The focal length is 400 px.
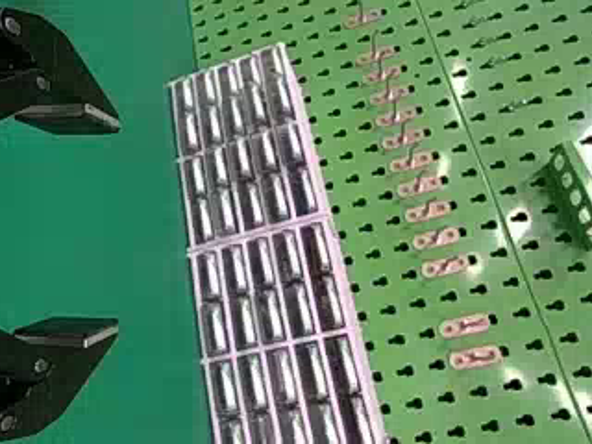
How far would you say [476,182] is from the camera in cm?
70.4

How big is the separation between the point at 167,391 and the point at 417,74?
2.311 feet

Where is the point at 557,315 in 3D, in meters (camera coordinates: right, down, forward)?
(0.406, 0.145, 0.618)

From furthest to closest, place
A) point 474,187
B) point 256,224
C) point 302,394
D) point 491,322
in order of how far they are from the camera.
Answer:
point 474,187 > point 491,322 > point 256,224 > point 302,394

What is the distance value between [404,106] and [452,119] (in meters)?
0.093

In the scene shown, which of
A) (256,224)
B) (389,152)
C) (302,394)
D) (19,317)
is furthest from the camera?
(389,152)

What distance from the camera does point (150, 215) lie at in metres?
0.550

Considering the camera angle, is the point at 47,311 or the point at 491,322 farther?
the point at 491,322

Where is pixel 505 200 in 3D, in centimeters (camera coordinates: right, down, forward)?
(35.8, -3.6, 68.4)

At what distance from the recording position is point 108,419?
37.4 centimetres

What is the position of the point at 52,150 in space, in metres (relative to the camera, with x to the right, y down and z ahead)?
(-0.242, -0.071, 0.392)

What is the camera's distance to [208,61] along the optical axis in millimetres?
920

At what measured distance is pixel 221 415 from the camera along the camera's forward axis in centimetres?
54.5

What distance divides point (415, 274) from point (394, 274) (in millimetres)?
36

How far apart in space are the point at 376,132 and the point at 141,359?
0.570m

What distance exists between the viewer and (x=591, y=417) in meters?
0.573

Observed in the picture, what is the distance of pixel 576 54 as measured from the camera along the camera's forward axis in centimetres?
72.7

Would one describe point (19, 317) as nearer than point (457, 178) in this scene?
Yes

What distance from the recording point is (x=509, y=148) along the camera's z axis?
2.320 feet

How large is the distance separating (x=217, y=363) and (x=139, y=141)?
1.104 ft

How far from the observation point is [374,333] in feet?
2.204

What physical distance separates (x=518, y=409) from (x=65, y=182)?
2.232ft

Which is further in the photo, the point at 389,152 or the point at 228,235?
the point at 389,152
